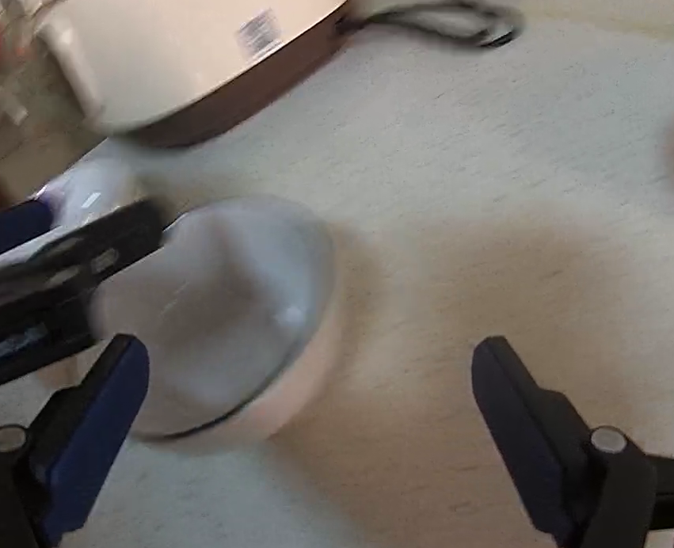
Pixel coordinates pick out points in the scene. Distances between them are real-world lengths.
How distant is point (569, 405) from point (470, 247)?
0.13 meters

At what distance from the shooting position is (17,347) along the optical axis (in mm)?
98

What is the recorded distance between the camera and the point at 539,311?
18.2cm

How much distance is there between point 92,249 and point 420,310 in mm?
130

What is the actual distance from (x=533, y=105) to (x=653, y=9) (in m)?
0.13

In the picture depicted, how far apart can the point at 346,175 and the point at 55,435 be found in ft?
0.74

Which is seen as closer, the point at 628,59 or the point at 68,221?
the point at 628,59

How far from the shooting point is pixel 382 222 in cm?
24.1

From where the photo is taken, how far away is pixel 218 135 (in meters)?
0.35

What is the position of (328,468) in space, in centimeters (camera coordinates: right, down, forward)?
(-0.2, 7.2, 16.9)

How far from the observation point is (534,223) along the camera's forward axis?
8.24 inches

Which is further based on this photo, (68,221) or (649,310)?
(68,221)

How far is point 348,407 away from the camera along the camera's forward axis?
182 millimetres

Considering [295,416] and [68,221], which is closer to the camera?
[295,416]

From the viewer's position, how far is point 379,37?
1.242ft

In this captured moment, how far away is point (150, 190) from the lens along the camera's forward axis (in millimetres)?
333

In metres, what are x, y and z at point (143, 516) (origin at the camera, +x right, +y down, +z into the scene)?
(-0.077, 0.103, 0.170)
